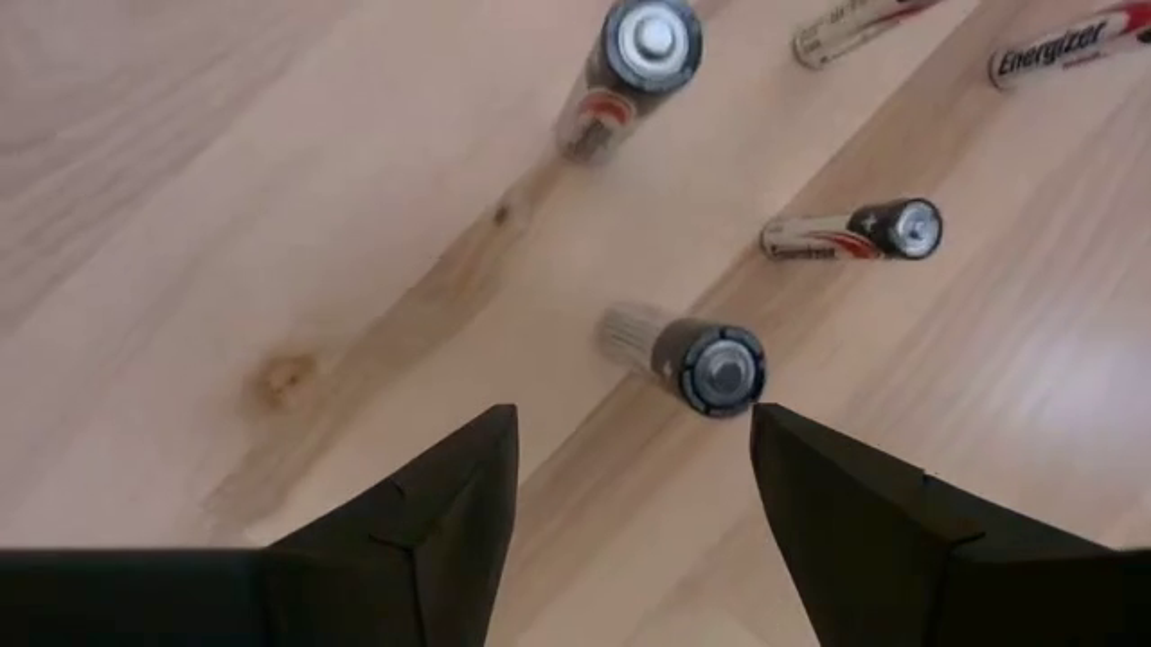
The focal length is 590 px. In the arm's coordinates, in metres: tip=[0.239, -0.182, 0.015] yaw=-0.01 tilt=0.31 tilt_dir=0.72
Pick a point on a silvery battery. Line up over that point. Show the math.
Silvery battery: at (1112, 33)
Where the gripper would land: (602, 399)
Gap right in the image ≈ 0.097 m
Gap up in the image ≈ 0.076 m
Image right, in the arm's axes = (cos(yaw), sin(yaw)) = (cos(-0.01), sin(-0.01)) = (1.000, -0.010)
Image up, in the arm's axes = (-sin(yaw), cos(yaw)) = (0.010, 1.000)
Move = gap right × image right + gap up × image up = 0.097 × (1.000, -0.010) + 0.076 × (0.010, 1.000) = (0.098, 0.075) m
Target = tip + move = (0.239, -0.182) + (0.098, 0.075) = (0.337, -0.107) m
Length of the move = √(0.098² + 0.075²) = 0.123 m
Already lined up (within 0.02 m)? 0.123 ≥ 0.02, so no
